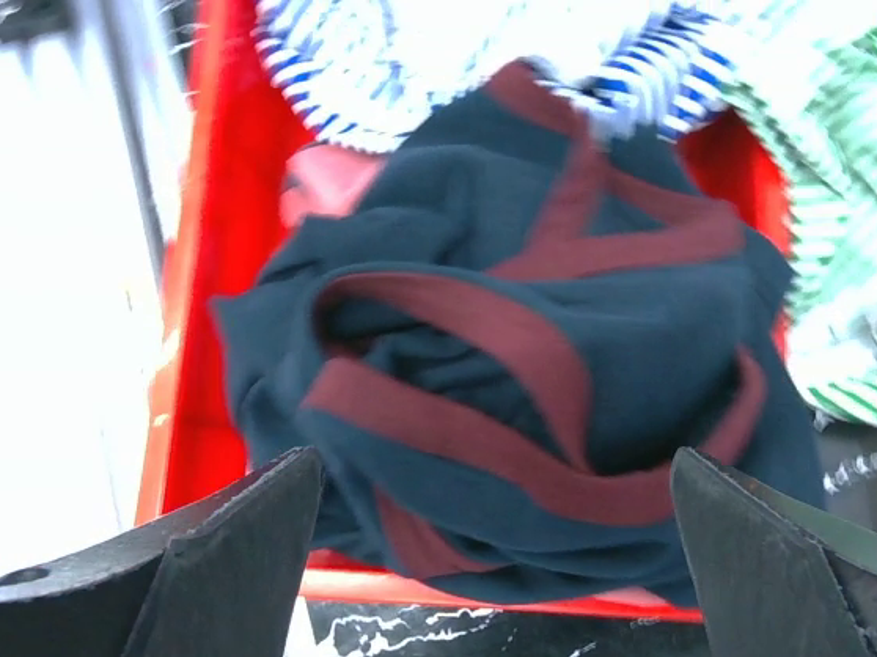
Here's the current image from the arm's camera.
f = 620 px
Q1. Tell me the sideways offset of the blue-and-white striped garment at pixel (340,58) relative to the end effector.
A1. Should be 82 mm left.

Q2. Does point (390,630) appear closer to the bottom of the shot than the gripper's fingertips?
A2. Yes.

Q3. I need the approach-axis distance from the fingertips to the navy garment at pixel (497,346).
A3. About 46 mm along the axis.

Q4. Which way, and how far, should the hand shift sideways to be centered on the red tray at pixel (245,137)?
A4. 132 mm left or so.

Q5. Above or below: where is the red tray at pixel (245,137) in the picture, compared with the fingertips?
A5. In the picture, the red tray at pixel (245,137) is above the fingertips.

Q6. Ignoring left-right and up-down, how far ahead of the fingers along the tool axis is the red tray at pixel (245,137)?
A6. 227 mm.

